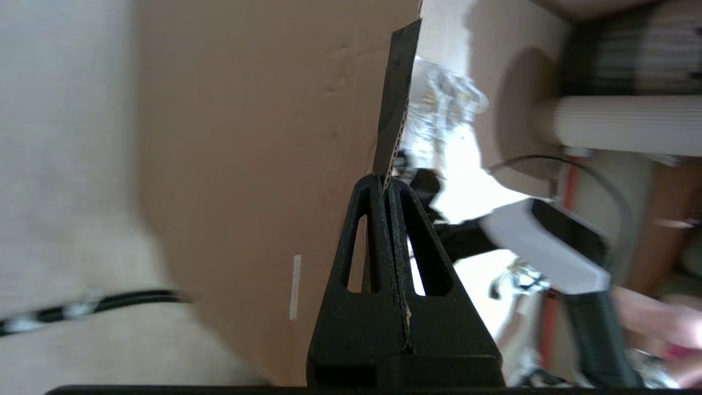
**I'd like the distance from the camera to point column 52, row 264.
A: 48 cm
B: 90 cm**
A

**What's the depth of point column 158, row 337 in this frame?
A: 60 cm
B: 116 cm**
A

**From where this photo was taken, how far away is point column 121, row 340?
A: 26 cm
B: 57 cm**
B

**Using depth, how far is point column 89, row 209 from point column 29, row 115?
A: 13 cm
B: 8 cm**
A

**Does the camera see point column 634, row 127 at a greater distance than point column 89, row 209?
A: Yes
B: No**
A

